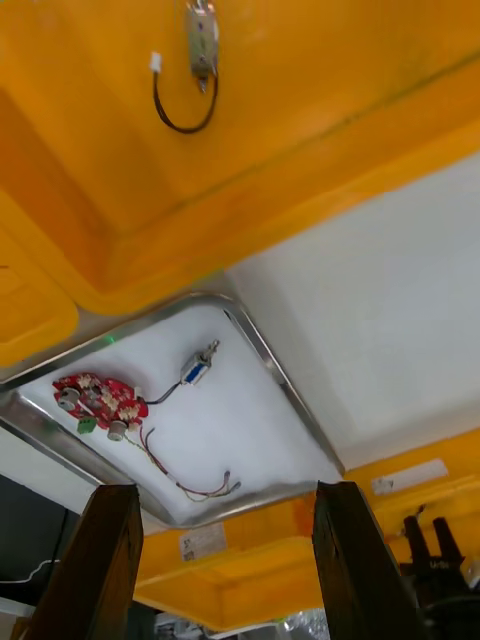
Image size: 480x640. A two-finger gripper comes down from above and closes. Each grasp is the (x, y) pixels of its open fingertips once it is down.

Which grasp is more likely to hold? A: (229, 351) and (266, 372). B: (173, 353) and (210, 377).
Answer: B

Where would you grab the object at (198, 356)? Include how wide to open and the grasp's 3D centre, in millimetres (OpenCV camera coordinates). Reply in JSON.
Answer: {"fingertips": [[178, 355], [213, 370]], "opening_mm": 39, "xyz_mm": [-31, 49, 365]}

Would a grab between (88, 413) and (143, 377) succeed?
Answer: Yes

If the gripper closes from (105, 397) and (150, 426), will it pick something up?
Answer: No

